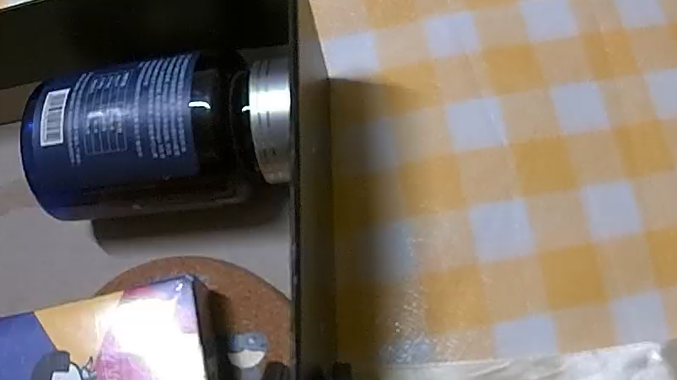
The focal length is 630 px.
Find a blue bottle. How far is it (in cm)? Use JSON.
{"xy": [147, 141], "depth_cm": 18.2}
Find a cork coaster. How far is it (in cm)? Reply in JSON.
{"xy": [252, 301], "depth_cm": 20.0}
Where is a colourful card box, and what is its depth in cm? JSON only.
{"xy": [83, 365], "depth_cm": 17.9}
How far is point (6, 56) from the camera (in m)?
0.211
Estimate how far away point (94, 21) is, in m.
0.196
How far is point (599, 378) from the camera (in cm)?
17.2
